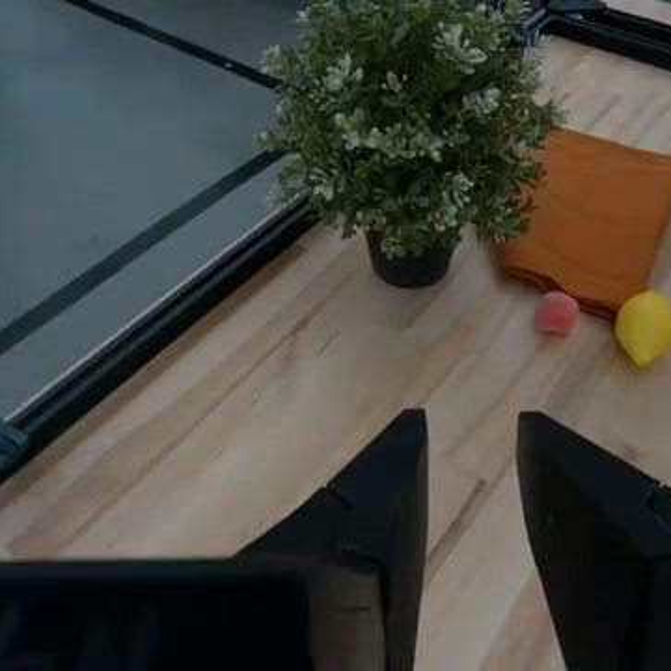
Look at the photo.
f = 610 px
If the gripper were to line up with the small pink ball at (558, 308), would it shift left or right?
right

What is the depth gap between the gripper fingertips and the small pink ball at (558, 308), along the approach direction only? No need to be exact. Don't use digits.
three hundred thirty-four millimetres

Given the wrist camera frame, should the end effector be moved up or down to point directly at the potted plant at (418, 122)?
up

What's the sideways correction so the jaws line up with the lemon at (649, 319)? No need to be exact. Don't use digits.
right one hundred forty-nine millimetres

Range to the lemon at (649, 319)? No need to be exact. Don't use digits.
four hundred twenty-one millimetres

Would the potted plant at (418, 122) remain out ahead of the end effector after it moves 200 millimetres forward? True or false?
true

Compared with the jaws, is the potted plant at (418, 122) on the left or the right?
left

